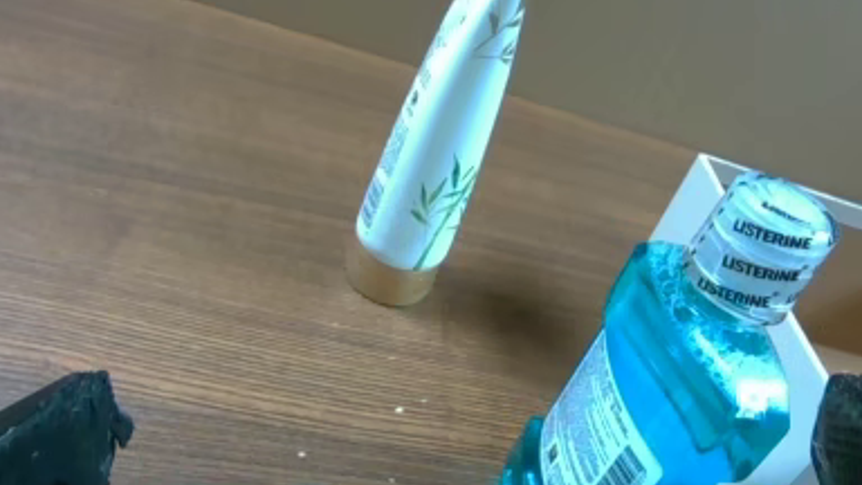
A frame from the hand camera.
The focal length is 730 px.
the teal bottle alignment move from the gripper axis ... Right by 0.058 m, down by 0.086 m.
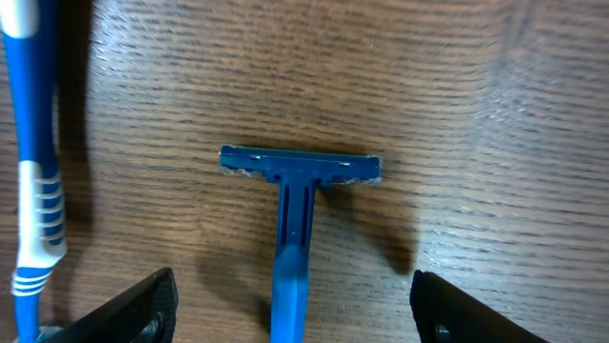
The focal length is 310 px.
the toothbrush located at 36,260 alignment move from the gripper axis ... Left by 0.079 m, up by 0.009 m.
